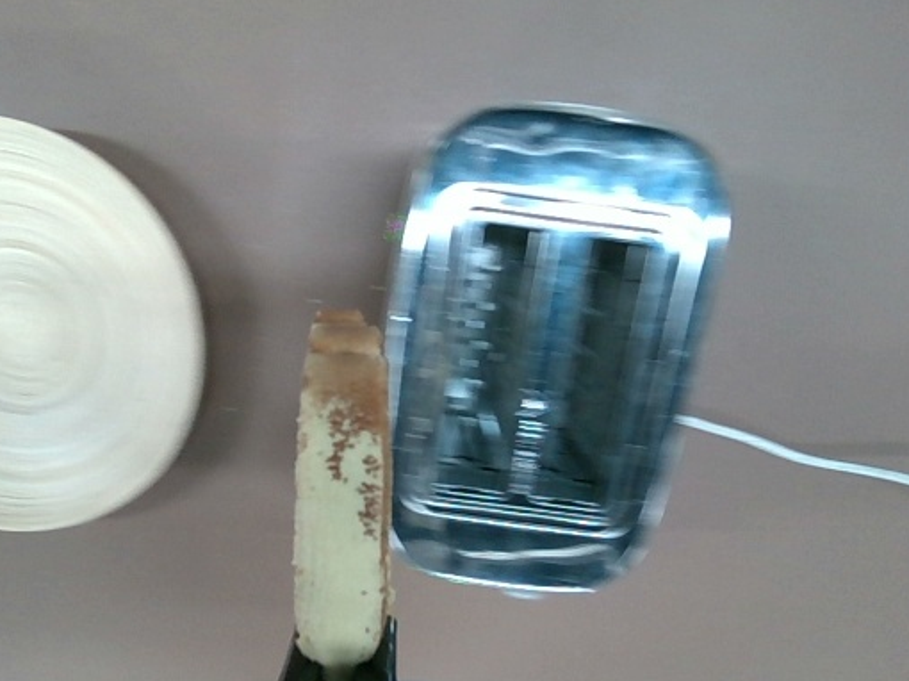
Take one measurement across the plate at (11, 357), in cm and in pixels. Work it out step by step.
Real size ≈ 30.0 cm
Edge pixels: (11, 120), (11, 530)
Size in pixels = 530 − 120 = 410 px
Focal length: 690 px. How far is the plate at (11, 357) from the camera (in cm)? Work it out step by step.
Depth = focal length × real size ÷ size in pixels = 690 × 30.0 ÷ 410 = 50.5 cm
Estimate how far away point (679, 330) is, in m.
0.344
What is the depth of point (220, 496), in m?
0.563
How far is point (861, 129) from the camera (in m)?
0.477
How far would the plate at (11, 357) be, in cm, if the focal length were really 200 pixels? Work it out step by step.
Depth = focal length × real size ÷ size in pixels = 200 × 30.0 ÷ 410 = 14.6 cm
